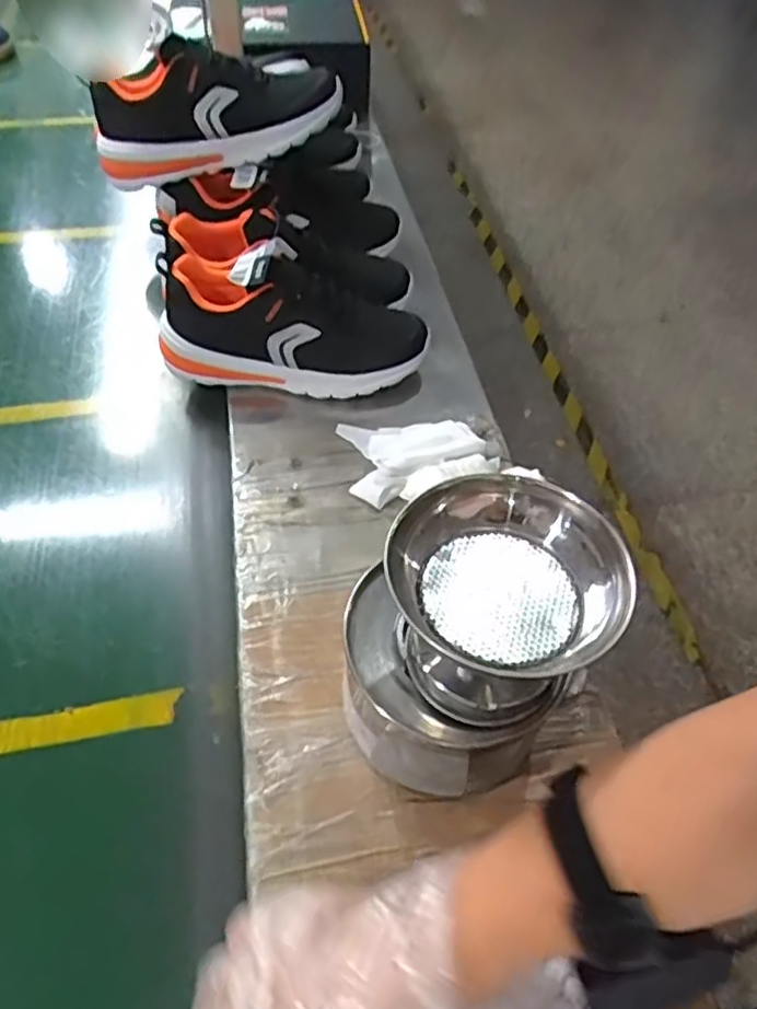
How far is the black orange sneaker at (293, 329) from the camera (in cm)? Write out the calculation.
Edge pixels: (164, 304), (428, 337)
Actual size across the line of sight ≈ 26.6 cm
Size in the image = √((428 - 164)² + (337 - 304)²) = 266 px
Focal length ≈ 700 px
Distance = focal length × actual size / size in the image = 700 × 26.6 / 266 = 70.0 cm
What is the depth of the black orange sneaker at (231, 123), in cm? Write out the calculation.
Edge pixels: (96, 136), (341, 81)
Actual size across the line of sight ≈ 27.4 cm
Size in the image = √((341 - 96)² + (136 - 81)²) = 251 px
Distance = focal length × actual size / size in the image = 700 × 27.4 / 251 = 76.4 cm
